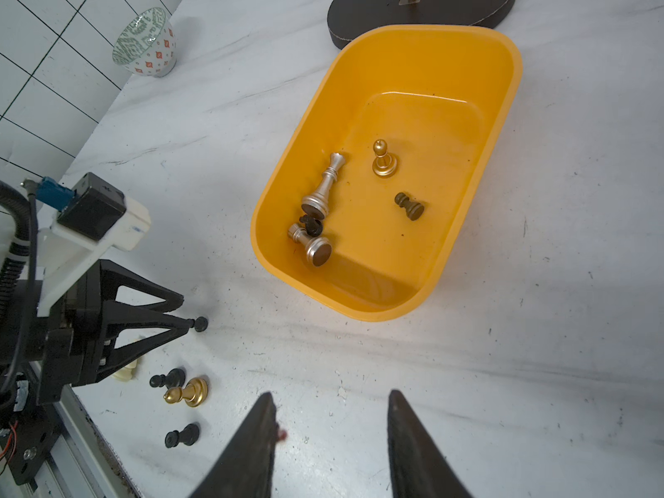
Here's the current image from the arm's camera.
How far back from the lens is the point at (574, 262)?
21.5 centimeters
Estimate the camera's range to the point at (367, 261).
26.5 centimeters
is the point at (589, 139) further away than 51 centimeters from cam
no
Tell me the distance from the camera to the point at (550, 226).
22.8 centimeters
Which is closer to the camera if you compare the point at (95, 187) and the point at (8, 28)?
the point at (95, 187)
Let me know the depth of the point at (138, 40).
50.7 centimeters
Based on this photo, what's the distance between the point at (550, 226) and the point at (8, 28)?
78.7 centimeters
